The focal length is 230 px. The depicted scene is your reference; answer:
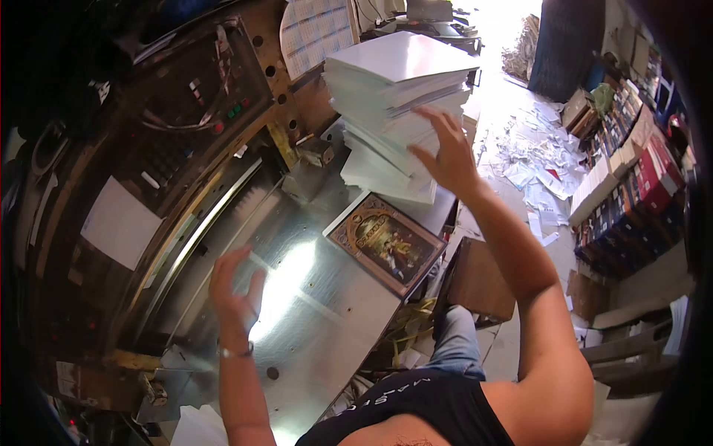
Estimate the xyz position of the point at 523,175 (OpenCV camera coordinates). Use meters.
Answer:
(1.367, -0.377, 1.409)

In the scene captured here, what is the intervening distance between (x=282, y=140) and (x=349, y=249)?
37.5 cm

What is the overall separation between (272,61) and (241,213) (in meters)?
0.704

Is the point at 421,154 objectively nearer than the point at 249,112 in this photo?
Yes

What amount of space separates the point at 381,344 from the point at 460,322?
676 millimetres

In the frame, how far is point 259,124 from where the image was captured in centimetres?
50.1

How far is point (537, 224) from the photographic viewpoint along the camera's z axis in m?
1.228

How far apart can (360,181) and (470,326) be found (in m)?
0.587

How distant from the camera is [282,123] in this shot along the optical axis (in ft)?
1.881

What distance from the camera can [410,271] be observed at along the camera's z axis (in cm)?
59.2

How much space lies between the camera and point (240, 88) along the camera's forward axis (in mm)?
367

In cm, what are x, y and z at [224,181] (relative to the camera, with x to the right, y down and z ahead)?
(-36.0, -12.0, 57.8)

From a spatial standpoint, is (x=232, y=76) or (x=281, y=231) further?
(x=281, y=231)

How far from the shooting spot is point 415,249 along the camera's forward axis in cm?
62.1

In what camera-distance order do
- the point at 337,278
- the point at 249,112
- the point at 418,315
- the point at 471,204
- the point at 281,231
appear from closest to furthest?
the point at 471,204 → the point at 249,112 → the point at 337,278 → the point at 281,231 → the point at 418,315

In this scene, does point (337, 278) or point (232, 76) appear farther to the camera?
point (337, 278)

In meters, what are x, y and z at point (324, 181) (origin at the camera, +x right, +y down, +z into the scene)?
(-0.090, -0.145, 0.782)

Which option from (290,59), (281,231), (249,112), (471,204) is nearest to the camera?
(471,204)

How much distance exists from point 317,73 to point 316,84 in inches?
1.36

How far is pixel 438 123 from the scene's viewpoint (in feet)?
0.994

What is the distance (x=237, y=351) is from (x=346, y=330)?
0.849m

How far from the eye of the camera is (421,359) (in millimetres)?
1066

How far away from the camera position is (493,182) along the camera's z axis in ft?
4.907
